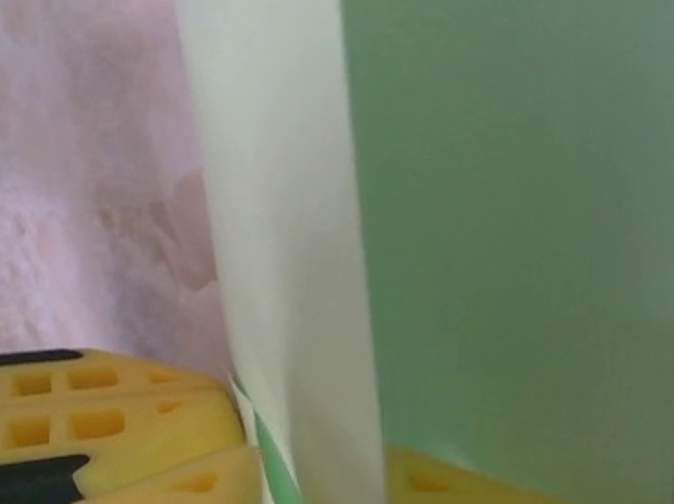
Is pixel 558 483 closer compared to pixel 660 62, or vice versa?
pixel 660 62

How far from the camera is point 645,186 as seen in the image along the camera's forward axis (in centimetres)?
6.9

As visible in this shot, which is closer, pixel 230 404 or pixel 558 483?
pixel 558 483

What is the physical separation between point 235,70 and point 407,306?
4.8 centimetres

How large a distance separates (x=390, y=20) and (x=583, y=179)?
0.03 metres

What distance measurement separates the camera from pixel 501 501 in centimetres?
7.5

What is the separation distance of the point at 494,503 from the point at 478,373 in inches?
0.64

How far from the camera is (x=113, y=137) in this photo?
17.6 cm

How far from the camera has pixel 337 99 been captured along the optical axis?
84mm

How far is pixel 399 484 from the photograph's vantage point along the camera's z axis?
7.9 cm

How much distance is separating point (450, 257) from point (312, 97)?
0.087ft

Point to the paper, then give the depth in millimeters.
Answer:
[277,222], 109 millimeters

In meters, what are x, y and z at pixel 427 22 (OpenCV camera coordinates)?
(0.010, -0.024, 0.075)

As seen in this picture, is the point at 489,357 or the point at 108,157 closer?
the point at 489,357

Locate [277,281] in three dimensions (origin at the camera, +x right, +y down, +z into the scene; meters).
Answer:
(-0.009, 0.004, 0.113)

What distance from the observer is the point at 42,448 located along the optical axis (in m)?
0.12

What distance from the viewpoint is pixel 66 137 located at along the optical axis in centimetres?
20.3

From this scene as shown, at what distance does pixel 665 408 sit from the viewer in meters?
0.08
